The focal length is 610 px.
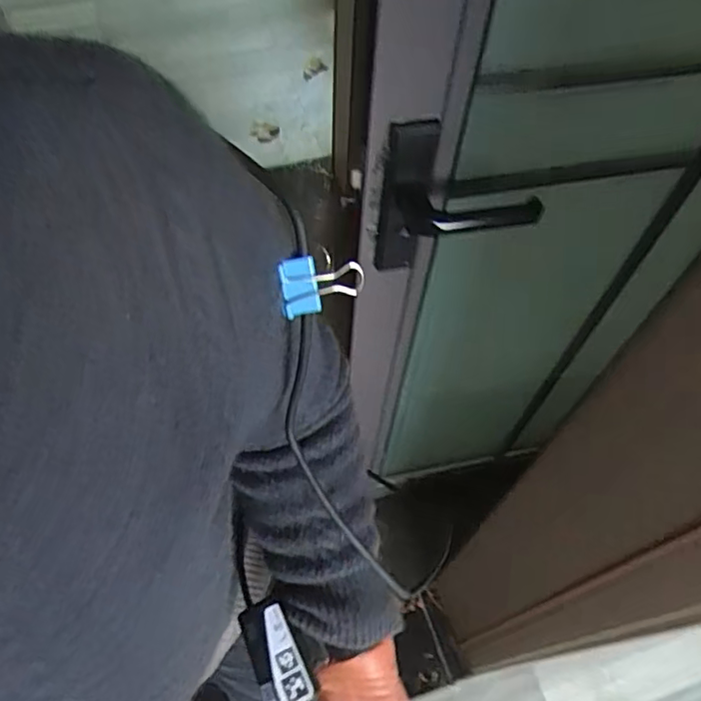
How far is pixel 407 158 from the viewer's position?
0.501m

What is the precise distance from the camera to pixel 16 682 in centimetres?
21.1

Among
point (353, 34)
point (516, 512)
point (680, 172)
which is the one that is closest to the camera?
point (680, 172)

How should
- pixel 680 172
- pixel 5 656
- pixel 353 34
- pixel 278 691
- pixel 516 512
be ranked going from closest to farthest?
pixel 5 656 → pixel 278 691 → pixel 680 172 → pixel 353 34 → pixel 516 512

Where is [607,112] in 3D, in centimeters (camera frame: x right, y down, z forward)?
(22.8, -21.2, 54.4)

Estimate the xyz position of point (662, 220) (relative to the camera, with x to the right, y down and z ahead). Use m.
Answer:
(0.367, -0.153, 0.720)

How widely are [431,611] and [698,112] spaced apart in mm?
1003

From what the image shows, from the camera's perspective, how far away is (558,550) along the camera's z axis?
1.197m

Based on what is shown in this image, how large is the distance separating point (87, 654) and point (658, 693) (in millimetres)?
1309

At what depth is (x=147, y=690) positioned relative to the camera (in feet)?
0.818

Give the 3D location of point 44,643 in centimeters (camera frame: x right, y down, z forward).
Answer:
(-10.6, 10.2, 21.2)

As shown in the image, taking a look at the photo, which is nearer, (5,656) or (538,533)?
(5,656)

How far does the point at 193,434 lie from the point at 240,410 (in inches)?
0.86

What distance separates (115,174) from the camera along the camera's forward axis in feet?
0.594

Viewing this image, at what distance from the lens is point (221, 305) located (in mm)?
220

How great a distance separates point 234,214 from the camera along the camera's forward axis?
0.694 feet

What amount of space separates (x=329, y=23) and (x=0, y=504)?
2.704 m

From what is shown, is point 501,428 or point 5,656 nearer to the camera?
point 5,656

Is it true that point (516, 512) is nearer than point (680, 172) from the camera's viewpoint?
No

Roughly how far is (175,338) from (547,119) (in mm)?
442

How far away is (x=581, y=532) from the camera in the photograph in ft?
3.858

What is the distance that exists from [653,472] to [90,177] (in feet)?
3.770

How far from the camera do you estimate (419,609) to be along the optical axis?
1237 mm
